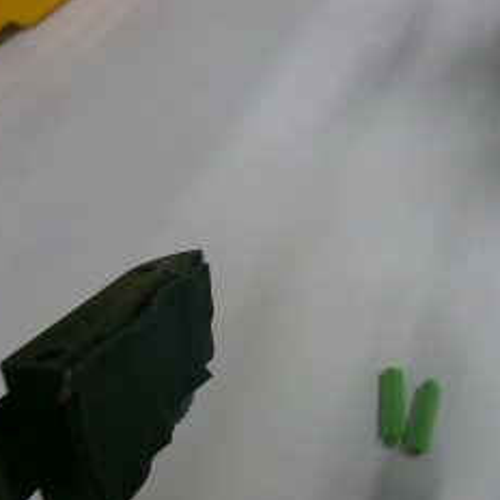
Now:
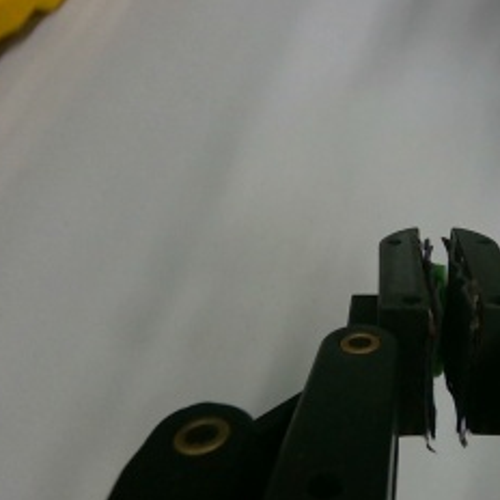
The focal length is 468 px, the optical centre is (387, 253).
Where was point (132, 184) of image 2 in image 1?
[77, 199]
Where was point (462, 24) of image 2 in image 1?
[436, 82]
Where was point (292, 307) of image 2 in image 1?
[227, 341]
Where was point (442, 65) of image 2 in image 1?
[414, 117]
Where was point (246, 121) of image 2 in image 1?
[209, 150]
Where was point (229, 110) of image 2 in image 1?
[193, 138]
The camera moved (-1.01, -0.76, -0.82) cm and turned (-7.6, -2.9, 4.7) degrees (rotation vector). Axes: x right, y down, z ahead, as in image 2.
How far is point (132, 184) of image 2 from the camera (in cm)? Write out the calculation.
Same point in image 1: (77, 199)
Lens distortion: small
Without the rotation = (77, 199) rotated by (7.6, 2.9, -4.7) degrees = (98, 162)
Parallax in x = 98 − 132 = -34 px
Pixels from centre = 98 − 387 = -289 px
Depth = (focal length × move right − pixels from centre × move ahead) ÷ parallax = (468 × (-1.01) − (-289) × (-0.82)) ÷ (-34) = (-472.68 − 236.98) ÷ (-34) = -709.66 ÷ (-34) = 20.9 cm
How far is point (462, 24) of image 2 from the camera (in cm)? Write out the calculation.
Same point in image 1: (436, 82)
Lens distortion: small
Without the rotation = (436, 82) rotated by (7.6, 2.9, -4.7) degrees = (446, 2)
Parallax in y = 2 − 24 = -22 px
Pixels from centre = 2 − 253 = -251 px
Depth = (focal length × move down − pixels from centre × move ahead) ÷ parallax = (468 × (-0.76) − (-251) × (-0.82)) ÷ (-22) = (-355.68 − 205.82) ÷ (-22) = -561.5 ÷ (-22) = 25.5 cm
